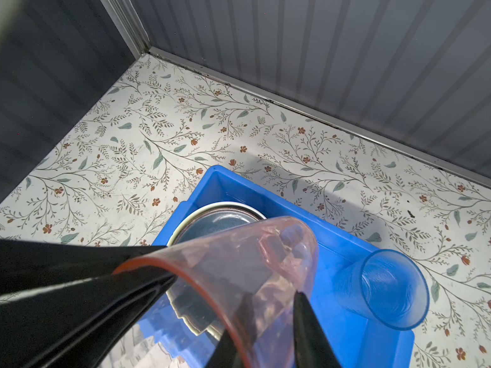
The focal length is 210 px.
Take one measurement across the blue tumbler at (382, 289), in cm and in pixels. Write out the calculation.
True span: about 8.6 cm
Endpoints: (370, 319), (398, 251)
Apparent span = sqrt((398 - 370)^2 + (319 - 251)^2) = 74 px
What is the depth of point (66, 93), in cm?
51.8
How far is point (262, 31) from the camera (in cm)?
45.1
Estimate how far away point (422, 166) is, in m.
0.481
